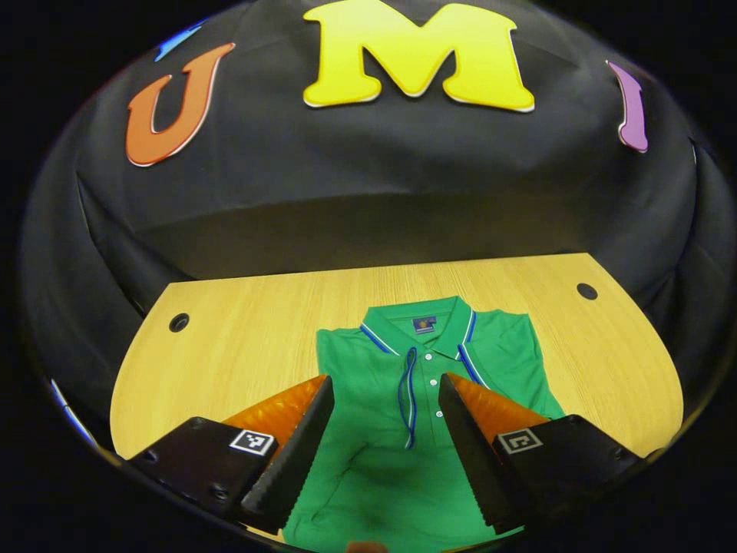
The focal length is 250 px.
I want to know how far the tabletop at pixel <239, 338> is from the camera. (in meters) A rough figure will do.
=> Approximately 0.35m
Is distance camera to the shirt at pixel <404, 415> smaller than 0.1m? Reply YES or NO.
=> NO
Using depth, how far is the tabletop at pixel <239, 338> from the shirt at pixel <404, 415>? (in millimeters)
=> Approximately 283mm
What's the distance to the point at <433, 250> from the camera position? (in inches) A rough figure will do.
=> Approximately 17in
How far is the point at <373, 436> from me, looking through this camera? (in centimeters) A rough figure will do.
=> Approximately 21cm
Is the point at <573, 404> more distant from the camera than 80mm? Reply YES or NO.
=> YES
